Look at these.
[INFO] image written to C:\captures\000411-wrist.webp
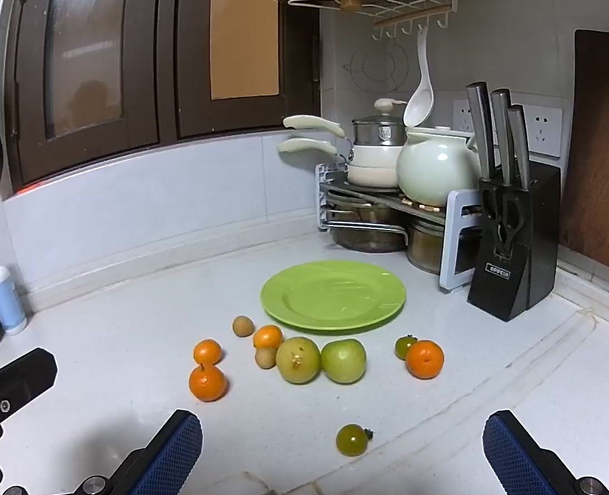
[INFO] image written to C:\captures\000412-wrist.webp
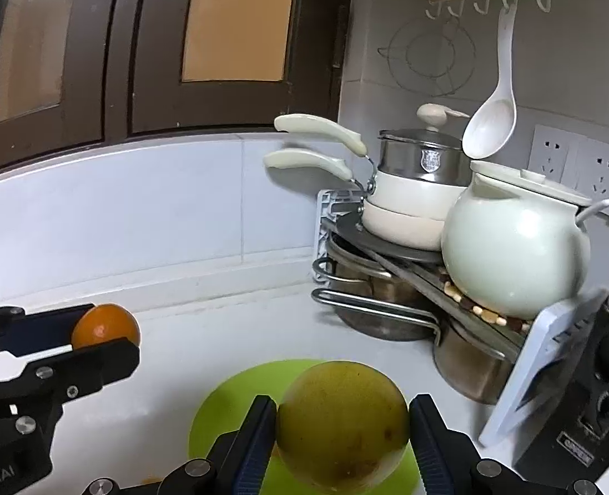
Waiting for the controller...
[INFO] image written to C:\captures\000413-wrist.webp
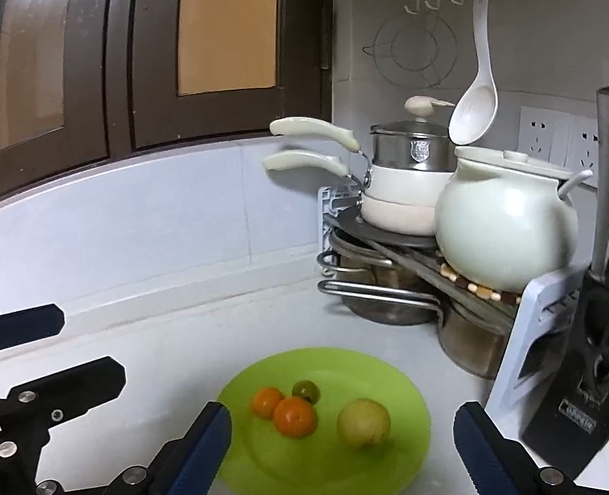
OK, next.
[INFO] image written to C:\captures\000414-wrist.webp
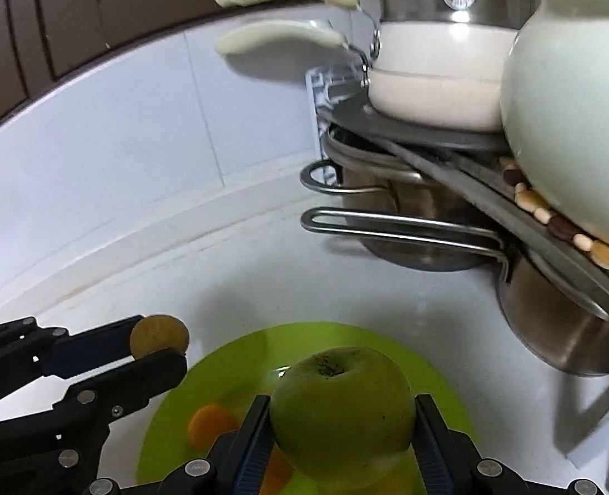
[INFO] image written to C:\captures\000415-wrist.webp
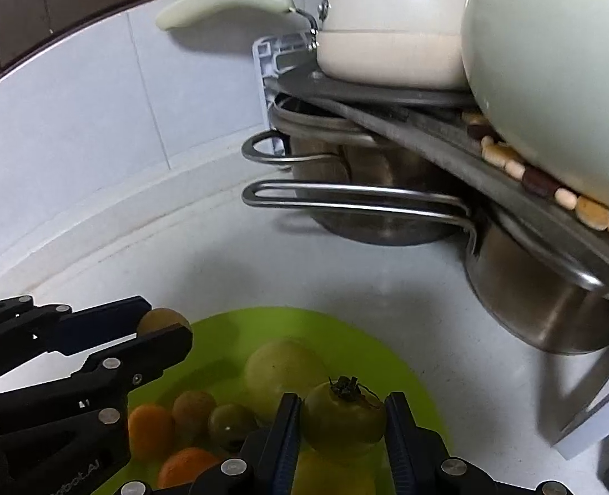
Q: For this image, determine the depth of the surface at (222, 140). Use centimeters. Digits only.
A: 38.8
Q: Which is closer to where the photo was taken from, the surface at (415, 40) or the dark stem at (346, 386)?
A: dark stem at (346, 386)
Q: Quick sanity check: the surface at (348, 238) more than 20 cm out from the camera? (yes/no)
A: yes
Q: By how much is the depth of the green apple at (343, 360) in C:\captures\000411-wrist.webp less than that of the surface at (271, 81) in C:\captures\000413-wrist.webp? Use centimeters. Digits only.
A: 24.4
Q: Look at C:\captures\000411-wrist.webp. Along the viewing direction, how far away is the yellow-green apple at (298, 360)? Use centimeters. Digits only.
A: 33.7
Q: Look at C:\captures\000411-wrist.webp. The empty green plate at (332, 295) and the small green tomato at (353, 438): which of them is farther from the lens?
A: empty green plate
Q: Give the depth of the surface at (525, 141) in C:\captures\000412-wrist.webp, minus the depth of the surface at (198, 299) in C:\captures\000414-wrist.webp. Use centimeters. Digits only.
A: 7.6
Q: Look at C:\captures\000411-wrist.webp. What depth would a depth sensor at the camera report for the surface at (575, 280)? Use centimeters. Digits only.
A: 46.2
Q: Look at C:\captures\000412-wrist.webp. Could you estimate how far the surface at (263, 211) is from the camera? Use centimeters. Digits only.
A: 54.7
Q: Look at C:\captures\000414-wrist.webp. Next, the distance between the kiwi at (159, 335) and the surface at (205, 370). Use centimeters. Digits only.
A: 11.0
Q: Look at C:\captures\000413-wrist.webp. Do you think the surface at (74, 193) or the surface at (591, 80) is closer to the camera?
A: surface at (591, 80)
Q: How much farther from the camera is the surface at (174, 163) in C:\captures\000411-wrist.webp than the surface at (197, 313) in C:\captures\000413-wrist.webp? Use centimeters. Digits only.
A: 13.5
